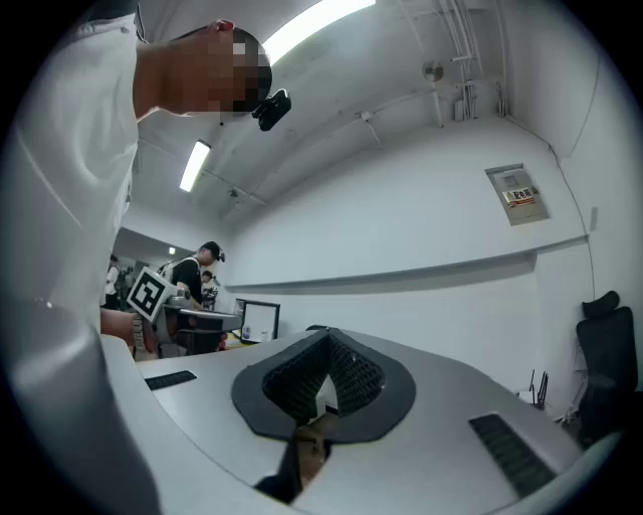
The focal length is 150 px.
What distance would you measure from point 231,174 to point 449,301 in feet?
11.738

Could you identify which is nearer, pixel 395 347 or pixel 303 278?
pixel 395 347

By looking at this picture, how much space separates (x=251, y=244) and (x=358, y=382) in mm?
3091

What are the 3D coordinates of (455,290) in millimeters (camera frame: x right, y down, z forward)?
(983, 261, 942)

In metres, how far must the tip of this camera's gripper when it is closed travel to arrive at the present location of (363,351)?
0.044

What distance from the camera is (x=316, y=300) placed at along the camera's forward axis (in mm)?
1674

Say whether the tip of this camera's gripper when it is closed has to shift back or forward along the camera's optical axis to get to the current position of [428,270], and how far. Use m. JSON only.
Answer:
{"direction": "forward", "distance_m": 0.977}

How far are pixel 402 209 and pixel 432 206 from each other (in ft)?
0.852

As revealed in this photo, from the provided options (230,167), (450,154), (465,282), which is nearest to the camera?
(465,282)

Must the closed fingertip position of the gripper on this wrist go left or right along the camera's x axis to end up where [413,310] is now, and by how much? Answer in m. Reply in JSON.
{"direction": "right", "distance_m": 0.702}

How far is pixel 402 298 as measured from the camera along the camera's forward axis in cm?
117.1

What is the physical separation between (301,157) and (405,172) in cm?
141.4

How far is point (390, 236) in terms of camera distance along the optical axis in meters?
1.237

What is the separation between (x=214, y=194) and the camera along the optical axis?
2.833m

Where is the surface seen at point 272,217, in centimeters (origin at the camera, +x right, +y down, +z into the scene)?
(-96.7, -68.2, 256.6)

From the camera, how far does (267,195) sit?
2.681 metres

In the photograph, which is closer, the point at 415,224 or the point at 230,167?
the point at 415,224

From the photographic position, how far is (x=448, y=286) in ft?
3.226

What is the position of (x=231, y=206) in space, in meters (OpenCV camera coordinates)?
(-2.211, -1.143, 3.079)

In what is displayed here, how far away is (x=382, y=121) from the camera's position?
1.351 meters

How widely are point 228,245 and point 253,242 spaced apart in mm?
1477

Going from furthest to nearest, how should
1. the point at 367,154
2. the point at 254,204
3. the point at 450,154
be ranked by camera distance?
the point at 254,204, the point at 367,154, the point at 450,154

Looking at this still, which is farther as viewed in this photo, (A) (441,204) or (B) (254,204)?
(B) (254,204)

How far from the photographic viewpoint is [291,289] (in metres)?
1.957

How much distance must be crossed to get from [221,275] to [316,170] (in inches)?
128.01

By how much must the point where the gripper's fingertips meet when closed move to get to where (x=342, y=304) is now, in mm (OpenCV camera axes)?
(158, 433, 1375)

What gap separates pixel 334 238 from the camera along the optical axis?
62.82 inches
